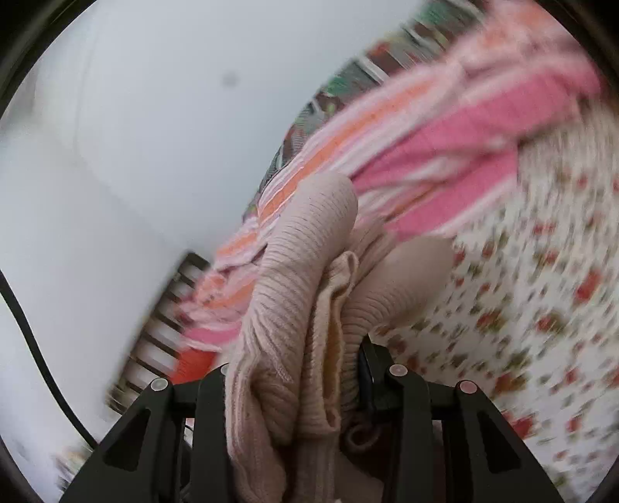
**Say the depth of the spot at pixel [195, 113]. Report lengths in cm.**
64.7

**Say the depth of the spot at pixel [324, 170]. Report lengths in cm.**
39.5

**Say the depth of the spot at pixel [485, 339]. Report lengths in cm.**
17.5

**Say the depth of the spot at pixel [509, 199]. Report lengths in cm.**
23.6

**Say the depth of the spot at pixel [223, 303]. Report lengths in cm.**
78.2

**Say the depth of the spot at pixel [394, 268]. Report lengths in cm.**
11.6

**Let me know the depth of the spot at pixel [473, 398]. Report lengths in cm.**
5.9

**I'm wondering how far the spot at pixel [509, 199] is from the spot at pixel [195, 113]. Report lengths in cm.**
91.8

